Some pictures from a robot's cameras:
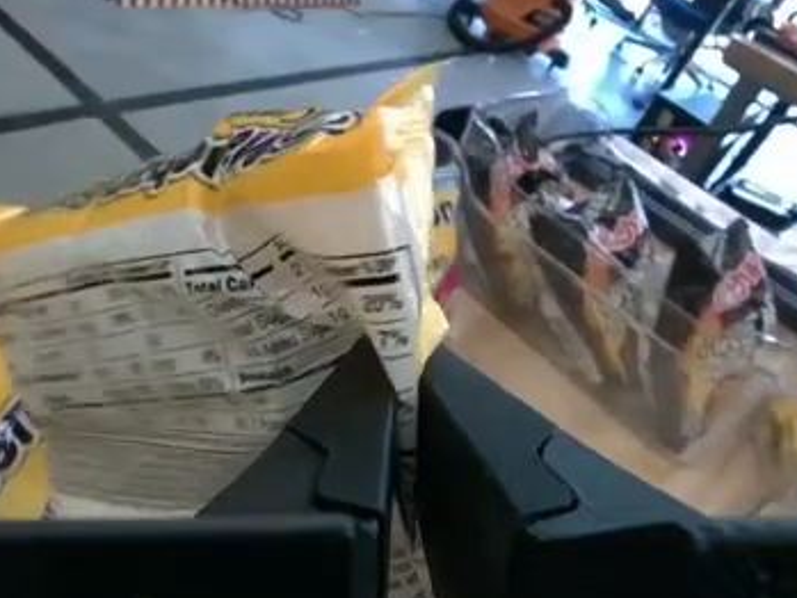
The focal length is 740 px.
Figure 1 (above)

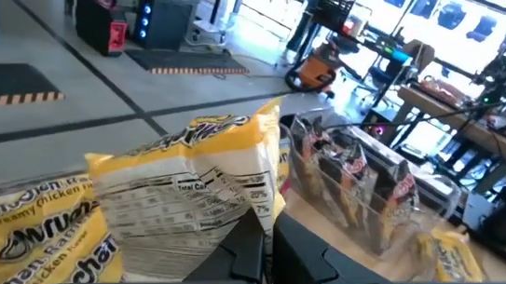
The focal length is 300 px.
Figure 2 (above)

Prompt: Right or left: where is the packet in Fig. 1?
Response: right

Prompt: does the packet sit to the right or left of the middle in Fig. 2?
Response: right

